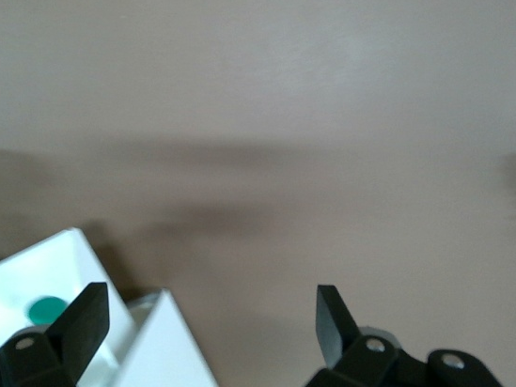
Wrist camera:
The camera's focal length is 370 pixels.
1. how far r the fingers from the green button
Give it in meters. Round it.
0.34 m in a straight line.
